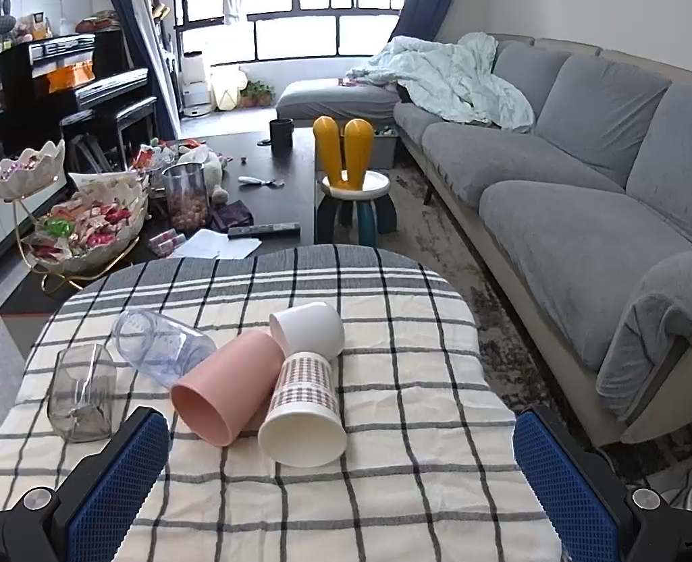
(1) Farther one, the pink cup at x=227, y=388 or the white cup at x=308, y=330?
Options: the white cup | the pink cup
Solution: the white cup
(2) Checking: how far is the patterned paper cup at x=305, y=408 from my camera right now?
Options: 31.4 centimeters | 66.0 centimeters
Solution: 31.4 centimeters
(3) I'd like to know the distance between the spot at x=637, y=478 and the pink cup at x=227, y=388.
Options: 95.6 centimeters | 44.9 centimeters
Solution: 95.6 centimeters
